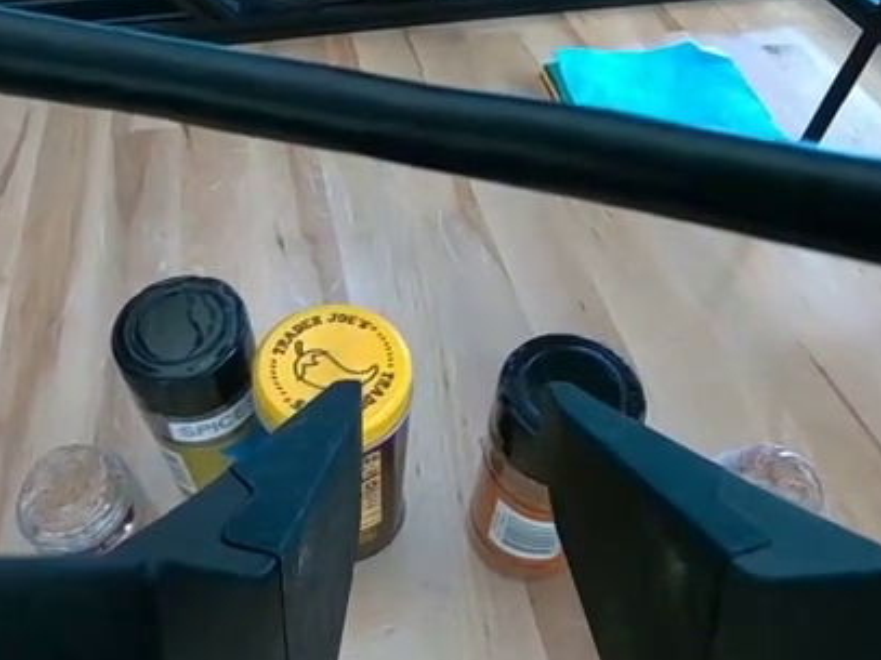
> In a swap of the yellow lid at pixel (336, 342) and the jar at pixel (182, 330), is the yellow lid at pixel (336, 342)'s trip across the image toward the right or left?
left
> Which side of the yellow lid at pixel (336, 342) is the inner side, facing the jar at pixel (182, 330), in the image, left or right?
left
